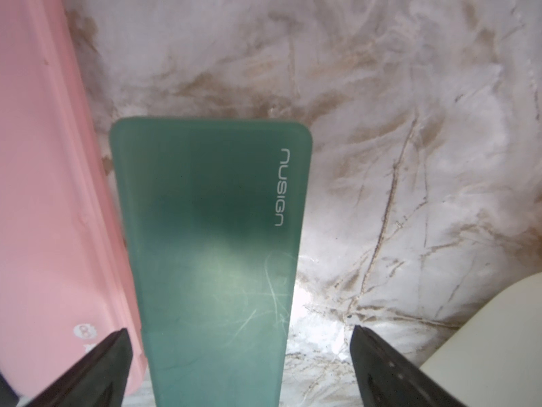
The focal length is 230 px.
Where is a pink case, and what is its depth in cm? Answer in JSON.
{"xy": [22, 245], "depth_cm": 9.3}
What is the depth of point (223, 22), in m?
0.084
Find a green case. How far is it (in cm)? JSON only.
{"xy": [211, 178], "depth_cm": 7.9}
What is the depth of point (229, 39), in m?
0.086
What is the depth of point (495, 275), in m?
0.133
